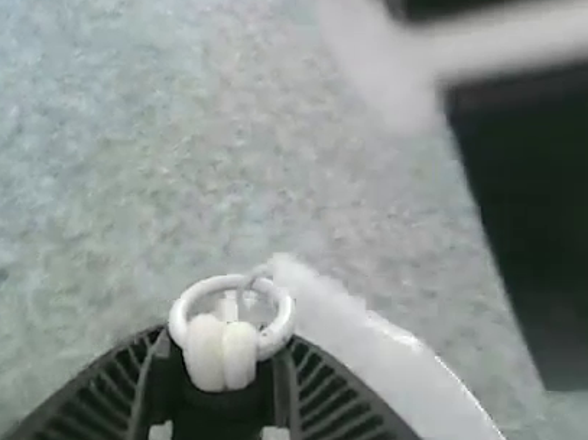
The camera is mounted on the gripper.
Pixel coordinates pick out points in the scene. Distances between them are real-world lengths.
The segment joining point (9,202) and point (374,270) has a length of 19.7 cm.
The camera sees point (372,416) at a depth of 10.0 cm.
The difference in camera distance, point (85,56) minus point (9,202), is 8.9 cm.
For point (425,176) versus point (168,280), closer to the camera is point (168,280).
Point (363,267) sits 36.6 cm from the camera.
